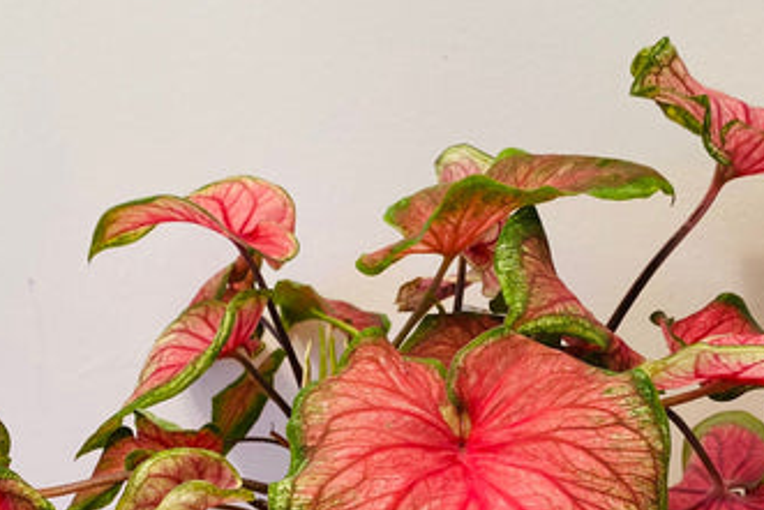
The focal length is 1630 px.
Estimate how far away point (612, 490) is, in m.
0.504
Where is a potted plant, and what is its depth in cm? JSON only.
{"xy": [442, 465], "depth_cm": 52.0}
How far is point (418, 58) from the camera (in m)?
0.733
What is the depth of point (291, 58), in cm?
73.3
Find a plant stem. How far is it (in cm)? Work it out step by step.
Location: (665, 250)
Opposite edges: (608, 326), (721, 167)
Apparent span = √((721 - 608)² + (326 - 167)²) = 195 px
Real span ≈ 7.6 cm
Depth = focal length · real span / apparent span = 1630 · 7.6 / 195 = 63.5 cm
